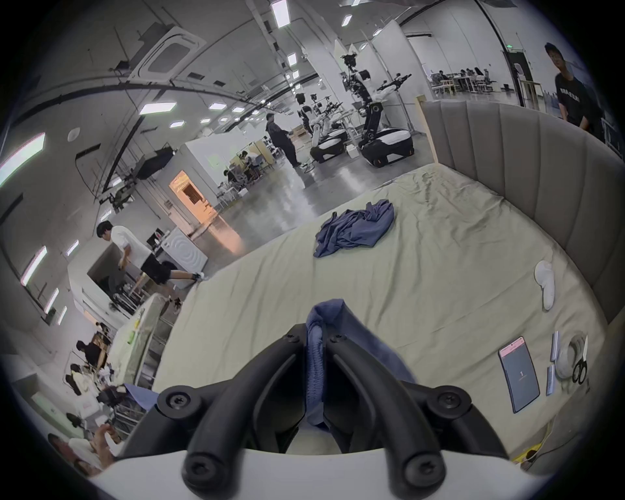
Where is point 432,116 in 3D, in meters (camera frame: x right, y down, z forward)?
(0.560, -0.629, 0.595)

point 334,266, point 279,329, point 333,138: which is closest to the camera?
point 279,329

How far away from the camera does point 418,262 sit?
0.494 meters

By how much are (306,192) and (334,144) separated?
1.490 meters

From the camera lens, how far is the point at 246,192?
588.5 cm

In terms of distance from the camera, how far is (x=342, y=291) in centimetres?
57.7

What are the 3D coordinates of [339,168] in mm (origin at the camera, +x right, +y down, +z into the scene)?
(444, -1363, 2886)

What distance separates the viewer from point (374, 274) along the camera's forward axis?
1.826 feet

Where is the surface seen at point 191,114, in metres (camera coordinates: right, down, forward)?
(-5.075, -5.698, 5.285)

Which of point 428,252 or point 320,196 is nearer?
point 428,252

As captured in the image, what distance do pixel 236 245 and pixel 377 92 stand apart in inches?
114.86

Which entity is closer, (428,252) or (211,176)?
(428,252)

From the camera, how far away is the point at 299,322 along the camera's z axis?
0.571 metres

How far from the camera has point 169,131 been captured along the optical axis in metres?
5.361

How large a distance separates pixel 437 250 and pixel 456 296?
6.50 inches

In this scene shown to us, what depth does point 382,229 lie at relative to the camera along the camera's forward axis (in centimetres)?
65.0

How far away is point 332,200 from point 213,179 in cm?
609.2

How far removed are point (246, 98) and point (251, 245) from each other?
7.354 m

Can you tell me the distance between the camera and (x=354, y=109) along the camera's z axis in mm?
2894

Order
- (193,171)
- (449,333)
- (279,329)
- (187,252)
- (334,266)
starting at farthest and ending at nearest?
(193,171) → (187,252) → (334,266) → (279,329) → (449,333)

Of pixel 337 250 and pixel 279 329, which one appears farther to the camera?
pixel 337 250

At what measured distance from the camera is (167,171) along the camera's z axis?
561.6 centimetres

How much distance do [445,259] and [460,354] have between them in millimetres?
272
